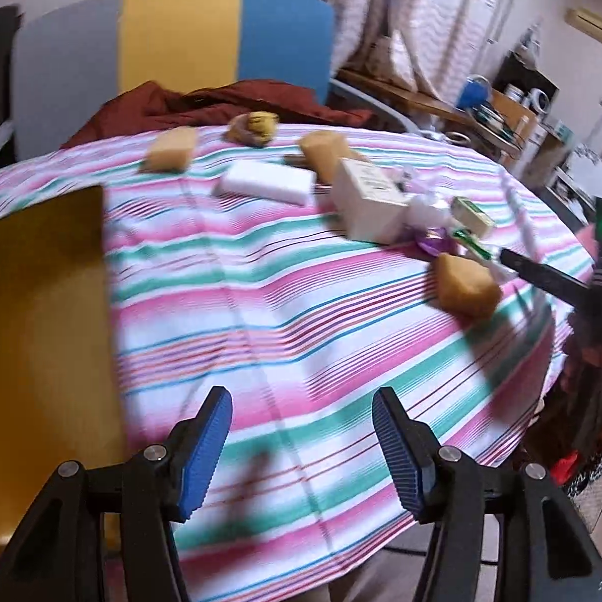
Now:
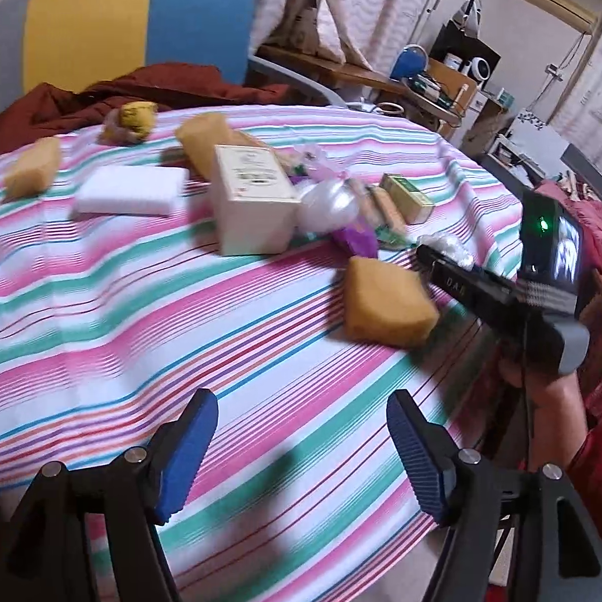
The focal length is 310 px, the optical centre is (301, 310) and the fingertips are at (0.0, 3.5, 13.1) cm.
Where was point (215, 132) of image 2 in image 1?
[336, 147]
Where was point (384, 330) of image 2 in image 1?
[467, 303]
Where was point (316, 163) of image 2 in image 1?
[411, 182]
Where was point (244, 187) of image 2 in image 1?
[370, 191]
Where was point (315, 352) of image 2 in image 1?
[418, 313]
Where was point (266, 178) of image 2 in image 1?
[384, 187]
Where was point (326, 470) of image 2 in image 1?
[425, 392]
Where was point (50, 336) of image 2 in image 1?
[212, 274]
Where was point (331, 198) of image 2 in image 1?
[427, 207]
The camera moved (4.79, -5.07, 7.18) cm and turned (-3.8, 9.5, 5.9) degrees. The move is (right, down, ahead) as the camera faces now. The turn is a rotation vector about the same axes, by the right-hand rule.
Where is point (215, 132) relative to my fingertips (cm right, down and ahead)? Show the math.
In image 1: (336, 147)
Lens distortion: too large to triangulate
Estimated depth ≈ 25.3 cm
Right of the camera ≈ -8.2 cm
Down from the camera ≈ -17.0 cm
From the fingertips = (right, down, depth) − fingertips = (-8.2, -17.0, 25.3) − (0.0, 3.5, 13.1) = (-8.2, -20.5, 12.2) cm
Between the fingers? no
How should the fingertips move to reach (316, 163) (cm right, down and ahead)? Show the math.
In image 1: (411, 182)
Lens distortion: too large to triangulate
Estimated depth ≈ 29.0 cm
Right of the camera ≈ 1.6 cm
Down from the camera ≈ -14.9 cm
From the fingertips = (right, down, depth) − fingertips = (1.6, -14.9, 29.0) − (0.0, 3.5, 13.1) = (1.6, -18.4, 15.9) cm
Between the fingers? no
